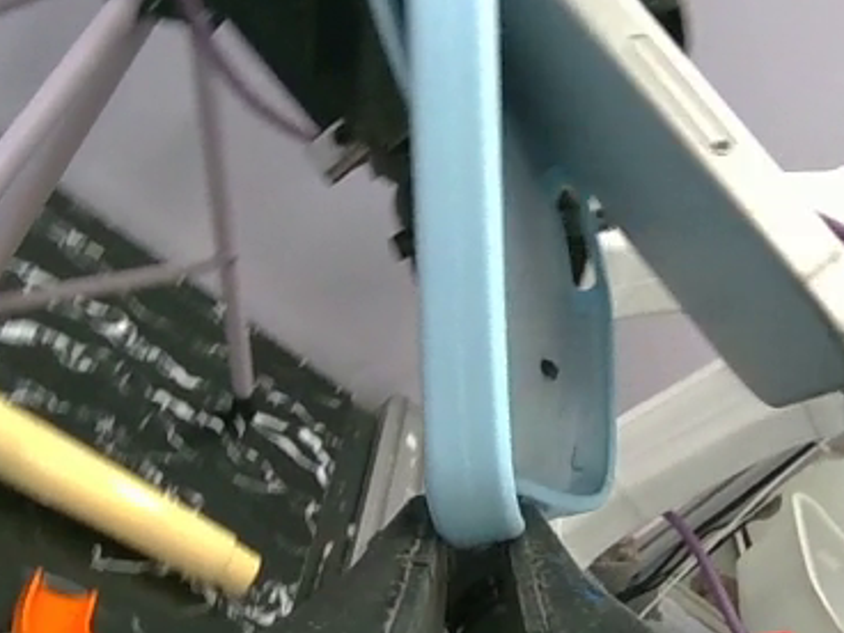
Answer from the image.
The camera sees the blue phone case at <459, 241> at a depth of thirteen centimetres.
